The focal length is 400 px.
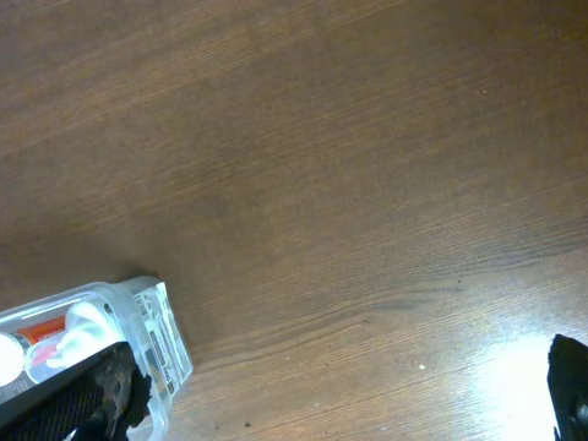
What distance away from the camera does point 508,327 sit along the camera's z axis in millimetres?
367

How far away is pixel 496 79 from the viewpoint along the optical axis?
35.6 cm

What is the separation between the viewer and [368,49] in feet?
1.208

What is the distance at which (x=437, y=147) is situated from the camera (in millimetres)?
365

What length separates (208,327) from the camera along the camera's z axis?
400 mm

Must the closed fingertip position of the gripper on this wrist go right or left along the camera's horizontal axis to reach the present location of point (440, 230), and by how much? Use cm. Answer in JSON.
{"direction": "right", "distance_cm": 13.2}

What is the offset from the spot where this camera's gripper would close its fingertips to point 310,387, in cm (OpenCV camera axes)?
(0.9, 13.1, 29.7)

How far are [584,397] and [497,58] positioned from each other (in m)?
0.365

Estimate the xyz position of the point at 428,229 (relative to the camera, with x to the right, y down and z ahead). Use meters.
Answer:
(0.129, 0.009, 0.371)

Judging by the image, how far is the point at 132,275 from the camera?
1.329 ft

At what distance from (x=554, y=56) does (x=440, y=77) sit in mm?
108

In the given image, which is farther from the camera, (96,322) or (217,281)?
(217,281)

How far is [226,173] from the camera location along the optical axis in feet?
1.277

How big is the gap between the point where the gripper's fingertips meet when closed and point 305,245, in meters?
0.290

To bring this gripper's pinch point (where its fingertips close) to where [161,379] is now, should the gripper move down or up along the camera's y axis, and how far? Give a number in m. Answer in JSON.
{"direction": "down", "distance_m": 0.095}

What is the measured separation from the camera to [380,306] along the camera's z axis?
1.246 ft

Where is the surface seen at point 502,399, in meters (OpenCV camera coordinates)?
(0.204, 0.176, 0.371)

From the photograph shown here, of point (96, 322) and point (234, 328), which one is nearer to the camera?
point (96, 322)

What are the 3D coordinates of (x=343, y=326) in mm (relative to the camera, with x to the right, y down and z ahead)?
(49, 103, 385)

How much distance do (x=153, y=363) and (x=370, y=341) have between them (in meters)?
0.195

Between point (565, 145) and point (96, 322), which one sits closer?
point (96, 322)

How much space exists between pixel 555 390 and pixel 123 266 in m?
0.394

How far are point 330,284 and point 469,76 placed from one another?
238 mm

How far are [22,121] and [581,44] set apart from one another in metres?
0.540

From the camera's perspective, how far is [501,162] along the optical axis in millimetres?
360
